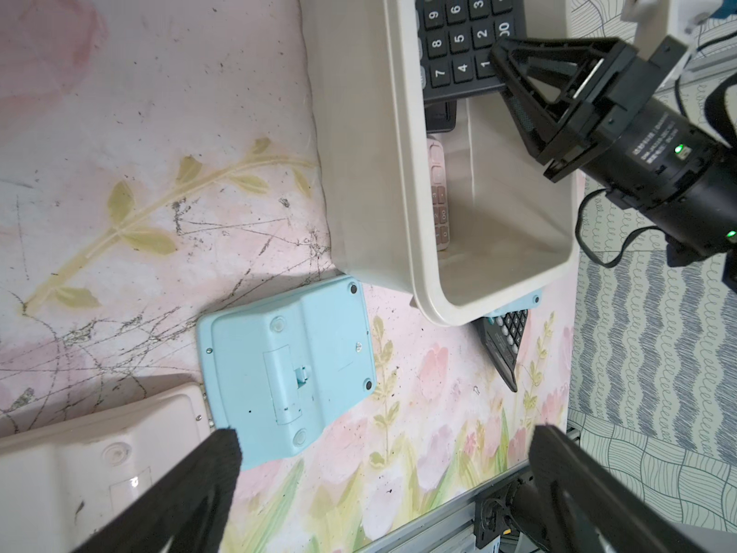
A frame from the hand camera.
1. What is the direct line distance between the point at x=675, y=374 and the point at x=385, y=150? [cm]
75.7 cm
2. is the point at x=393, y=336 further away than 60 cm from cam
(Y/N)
N
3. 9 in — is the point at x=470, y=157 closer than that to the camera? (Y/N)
N
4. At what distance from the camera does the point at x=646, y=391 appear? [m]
0.612 m
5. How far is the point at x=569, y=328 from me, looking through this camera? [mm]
647 mm
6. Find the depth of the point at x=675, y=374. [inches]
22.8 in
